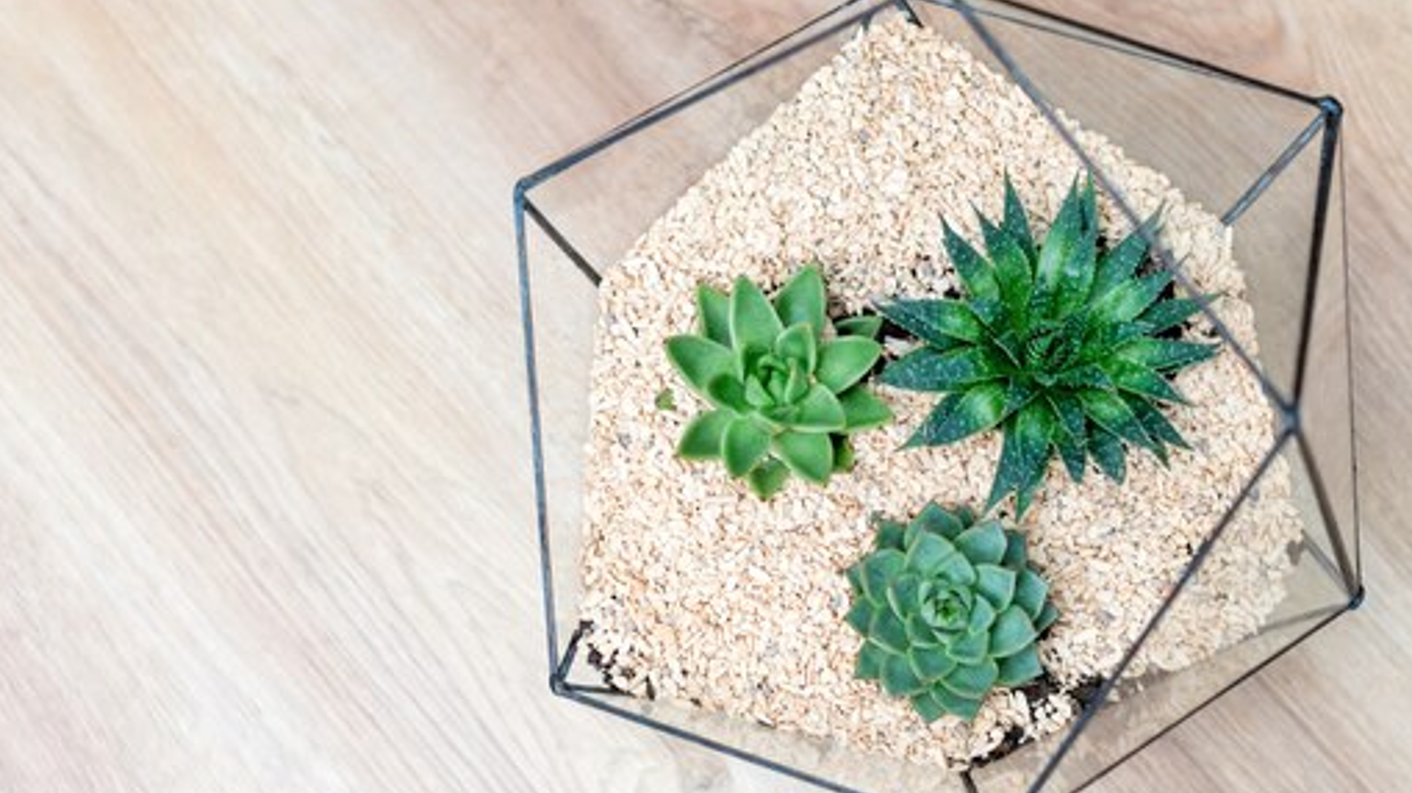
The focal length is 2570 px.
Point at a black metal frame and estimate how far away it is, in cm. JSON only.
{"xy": [1230, 217], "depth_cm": 59.4}
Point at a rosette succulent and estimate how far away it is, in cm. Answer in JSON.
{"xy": [1049, 347], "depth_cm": 58.0}
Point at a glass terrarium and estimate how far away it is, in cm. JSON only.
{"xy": [1088, 112], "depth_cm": 60.0}
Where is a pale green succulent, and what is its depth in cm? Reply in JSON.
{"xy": [778, 384], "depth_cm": 58.4}
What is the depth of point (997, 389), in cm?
58.4
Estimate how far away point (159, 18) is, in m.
0.650
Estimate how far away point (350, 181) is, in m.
0.647
